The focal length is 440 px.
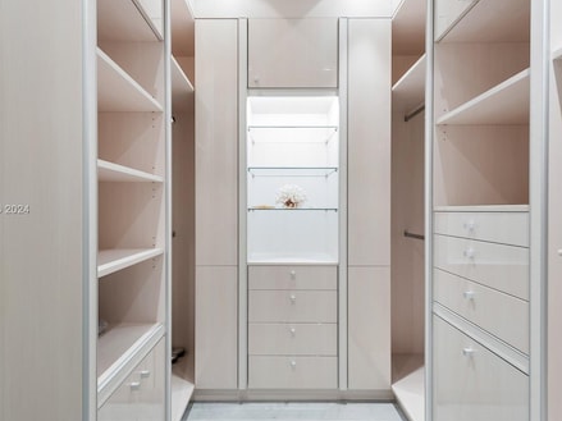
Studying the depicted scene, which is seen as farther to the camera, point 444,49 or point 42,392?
point 444,49

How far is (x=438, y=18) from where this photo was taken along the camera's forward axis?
1941 mm

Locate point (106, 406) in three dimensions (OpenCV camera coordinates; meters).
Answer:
(-0.52, 0.59, 1.30)

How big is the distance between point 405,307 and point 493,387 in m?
1.79

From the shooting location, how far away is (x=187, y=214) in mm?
3243

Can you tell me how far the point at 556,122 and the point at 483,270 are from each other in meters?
0.59

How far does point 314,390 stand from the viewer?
2.68 meters

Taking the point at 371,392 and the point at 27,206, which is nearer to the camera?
the point at 27,206

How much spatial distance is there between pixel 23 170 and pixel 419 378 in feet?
8.42

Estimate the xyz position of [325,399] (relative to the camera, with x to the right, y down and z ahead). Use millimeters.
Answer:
(275, 1170, 2703)

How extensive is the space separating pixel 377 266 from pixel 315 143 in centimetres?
91

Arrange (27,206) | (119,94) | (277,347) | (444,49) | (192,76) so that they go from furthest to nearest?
1. (192,76)
2. (277,347)
3. (444,49)
4. (119,94)
5. (27,206)

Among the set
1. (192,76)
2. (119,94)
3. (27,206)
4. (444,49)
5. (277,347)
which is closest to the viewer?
(27,206)

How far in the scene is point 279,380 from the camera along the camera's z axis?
8.70 ft

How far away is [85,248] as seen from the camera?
1.16 meters

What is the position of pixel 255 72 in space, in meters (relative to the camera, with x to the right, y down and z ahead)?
(-0.16, -0.84, 2.66)

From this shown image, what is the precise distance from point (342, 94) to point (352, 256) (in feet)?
3.25

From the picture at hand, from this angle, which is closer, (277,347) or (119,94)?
(119,94)

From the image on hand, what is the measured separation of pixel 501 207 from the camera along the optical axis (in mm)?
1428

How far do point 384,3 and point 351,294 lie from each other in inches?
70.5

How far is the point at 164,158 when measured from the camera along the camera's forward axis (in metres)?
1.93

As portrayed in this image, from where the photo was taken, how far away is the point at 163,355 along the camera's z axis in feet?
6.25

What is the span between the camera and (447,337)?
6.09 feet
